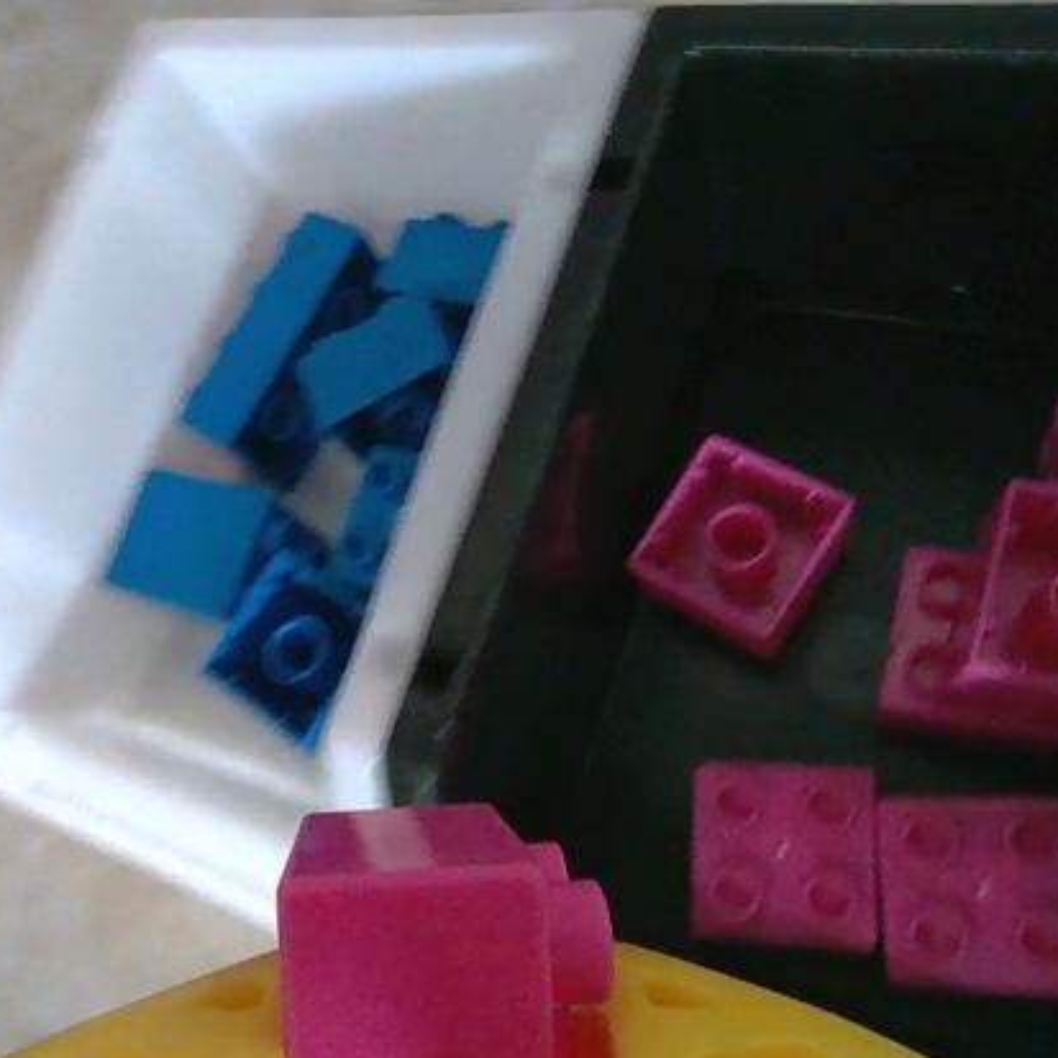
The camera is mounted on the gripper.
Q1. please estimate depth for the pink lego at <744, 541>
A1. 20 cm.

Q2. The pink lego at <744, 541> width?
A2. 3 cm.

